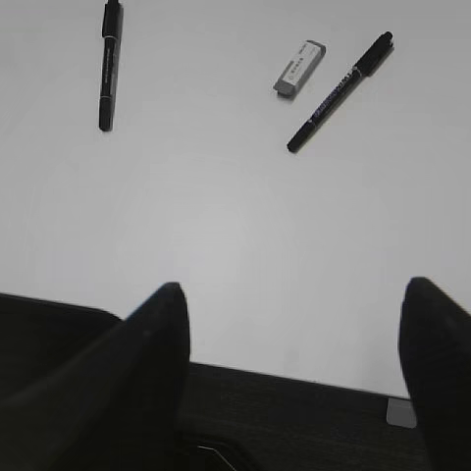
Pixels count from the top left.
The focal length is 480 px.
Query: My fingers need to get to the black pen located at (365, 66). Left or right, up or down, forward or back, by how much each?
Result: 6.2 cm right, 2.3 cm up and 30.7 cm forward, gripper frame.
Query: The grey-and-white eraser: still ahead of the fingertips after they advance 70 cm in the direction they face? Write 1 for yes and 0 for no.
Result: 0
Query: How much left-right adjustment before the fingers are lined up with the grey-and-white eraser?
Result: Probably 1.1 cm right.
Query: Robot, how far up or down in your own frame do you need to shift to line up with the grey-and-white eraser?
Result: Approximately 2.5 cm up.
